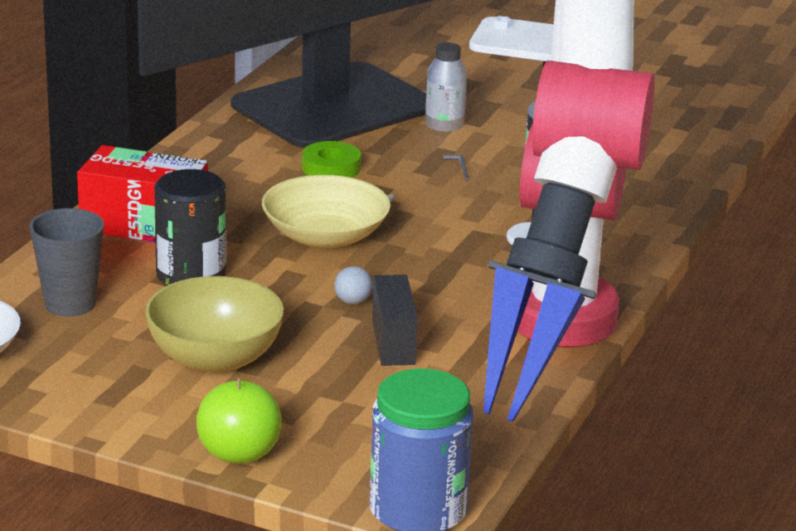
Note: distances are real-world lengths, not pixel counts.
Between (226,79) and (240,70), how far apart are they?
10.58 inches

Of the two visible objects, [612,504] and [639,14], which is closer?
[639,14]

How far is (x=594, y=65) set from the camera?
1859 mm

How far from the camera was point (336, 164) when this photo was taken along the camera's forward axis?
2471 mm

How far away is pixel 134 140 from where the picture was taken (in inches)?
146.98

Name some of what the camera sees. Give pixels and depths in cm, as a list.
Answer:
- can (190, 226): 219.5 cm
- cup (68, 259): 213.9 cm

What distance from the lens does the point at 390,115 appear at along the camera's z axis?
2.619 meters

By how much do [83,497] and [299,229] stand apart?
1.113 metres

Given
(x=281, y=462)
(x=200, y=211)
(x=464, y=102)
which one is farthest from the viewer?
(x=464, y=102)

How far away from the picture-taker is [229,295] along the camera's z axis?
2.157 meters

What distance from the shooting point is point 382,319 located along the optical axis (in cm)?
209.1

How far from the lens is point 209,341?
7.014 ft

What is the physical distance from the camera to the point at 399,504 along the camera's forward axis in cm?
184.9

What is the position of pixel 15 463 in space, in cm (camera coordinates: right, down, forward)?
(-59.7, 30.9, 332.9)

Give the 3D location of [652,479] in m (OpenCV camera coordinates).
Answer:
(0.399, 0.336, 3.352)

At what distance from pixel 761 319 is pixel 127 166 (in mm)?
1775

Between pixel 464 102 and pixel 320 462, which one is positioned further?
pixel 464 102

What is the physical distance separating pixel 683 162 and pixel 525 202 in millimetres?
495
